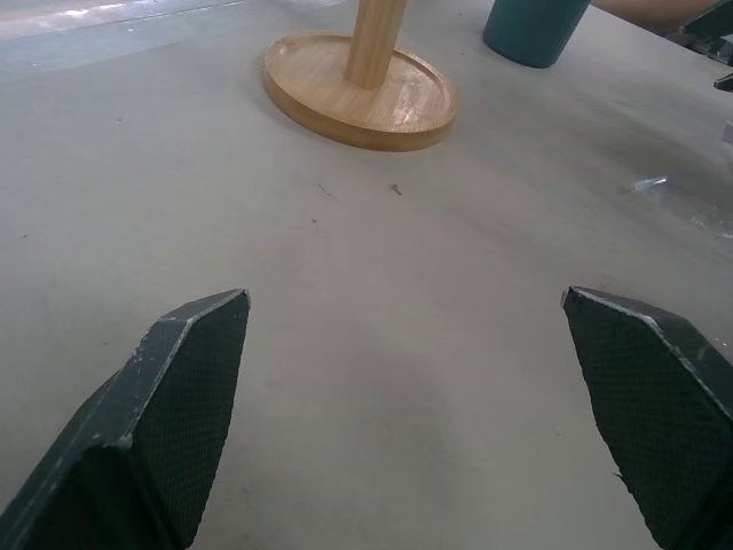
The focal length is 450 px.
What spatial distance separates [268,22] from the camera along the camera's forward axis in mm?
332

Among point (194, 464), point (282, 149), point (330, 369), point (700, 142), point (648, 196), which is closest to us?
point (194, 464)

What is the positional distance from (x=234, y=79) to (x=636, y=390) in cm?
26.6

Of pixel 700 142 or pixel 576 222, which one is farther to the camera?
pixel 700 142

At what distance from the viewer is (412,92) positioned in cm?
29.7

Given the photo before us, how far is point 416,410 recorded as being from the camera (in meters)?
0.139

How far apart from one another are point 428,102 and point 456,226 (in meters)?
0.115

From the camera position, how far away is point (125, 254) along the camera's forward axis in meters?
0.157

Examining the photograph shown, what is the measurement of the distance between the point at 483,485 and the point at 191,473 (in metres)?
0.084

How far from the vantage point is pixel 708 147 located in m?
0.366

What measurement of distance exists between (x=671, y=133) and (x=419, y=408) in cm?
36.6

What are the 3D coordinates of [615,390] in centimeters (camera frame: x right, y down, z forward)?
(4.4, 2.0, 7.9)

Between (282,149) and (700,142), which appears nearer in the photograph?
(282,149)

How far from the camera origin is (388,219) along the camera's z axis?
0.210 m

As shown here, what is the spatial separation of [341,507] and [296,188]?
141 mm

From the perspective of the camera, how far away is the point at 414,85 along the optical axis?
0.997 ft

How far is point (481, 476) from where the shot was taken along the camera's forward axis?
0.125m

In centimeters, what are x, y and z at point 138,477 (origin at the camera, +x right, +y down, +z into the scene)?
(-2.9, 2.5, 5.7)

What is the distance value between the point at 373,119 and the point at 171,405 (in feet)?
0.741

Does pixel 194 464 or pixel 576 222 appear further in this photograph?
pixel 576 222

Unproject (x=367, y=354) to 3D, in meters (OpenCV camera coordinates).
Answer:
(0.000, 0.025, 0.150)

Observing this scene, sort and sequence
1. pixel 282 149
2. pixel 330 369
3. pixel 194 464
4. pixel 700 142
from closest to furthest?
pixel 194 464 → pixel 330 369 → pixel 282 149 → pixel 700 142

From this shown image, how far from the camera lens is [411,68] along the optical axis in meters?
0.321
